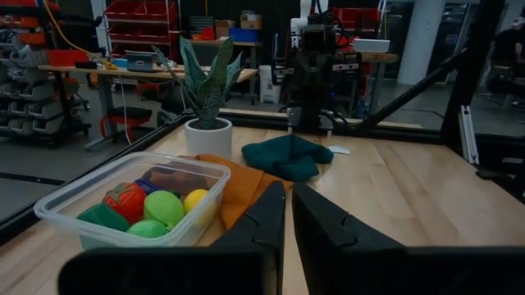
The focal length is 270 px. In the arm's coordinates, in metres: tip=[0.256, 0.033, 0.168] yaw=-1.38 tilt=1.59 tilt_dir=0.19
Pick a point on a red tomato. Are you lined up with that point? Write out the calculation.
Red tomato: pixel (125, 197)
Spot straight below the gripper: below the image
Offset right in the image ≈ -0.180 m
Offset up in the image ≈ 0.203 m
Image right, in the arm's axes = (cos(yaw), sin(yaw)) = (cos(-1.38), sin(-1.38)) = (0.190, -0.982)
Image up, in the arm's axes = (-sin(yaw), cos(yaw)) = (0.982, 0.190)
Move = offset right * image right + offset up * image up = -0.180 * (0.190, -0.982) + 0.203 * (0.982, 0.190) = (0.165, 0.215) m
Target = tip + move = (0.256, 0.033) + (0.165, 0.215) = (0.421, 0.248) m
Distance to move = sqrt(0.165^2 + 0.215^2) = 0.271 m
Lined up (within 0.02 m)? 0.271 >= 0.02, so no
